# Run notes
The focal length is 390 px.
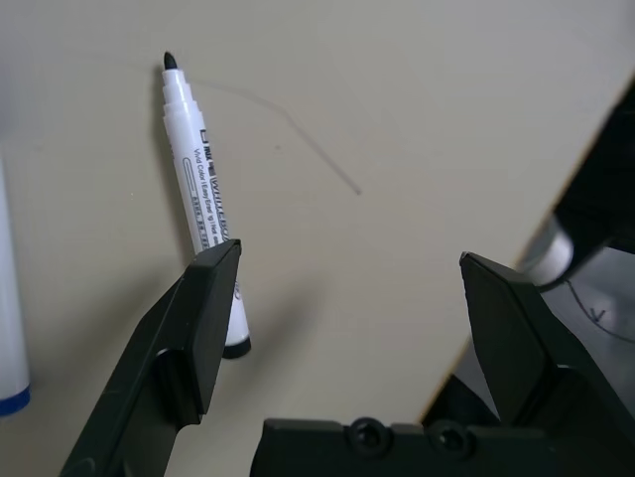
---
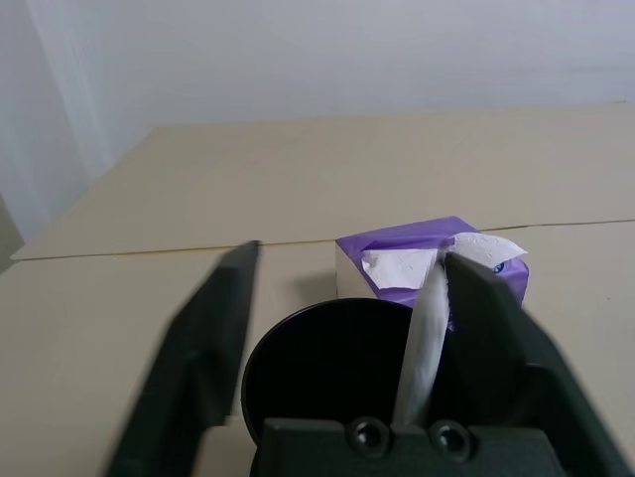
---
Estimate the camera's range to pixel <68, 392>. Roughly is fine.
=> 28 cm
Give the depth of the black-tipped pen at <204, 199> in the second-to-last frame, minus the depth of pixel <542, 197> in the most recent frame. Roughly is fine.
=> -32 cm
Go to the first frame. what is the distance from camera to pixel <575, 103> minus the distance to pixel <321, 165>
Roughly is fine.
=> 4 cm
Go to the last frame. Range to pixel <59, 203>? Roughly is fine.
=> 103 cm
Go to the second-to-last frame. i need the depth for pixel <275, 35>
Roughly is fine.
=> 16 cm
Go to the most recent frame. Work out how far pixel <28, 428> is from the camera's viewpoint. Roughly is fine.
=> 26 cm
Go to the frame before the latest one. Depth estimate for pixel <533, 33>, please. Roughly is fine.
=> 20 cm
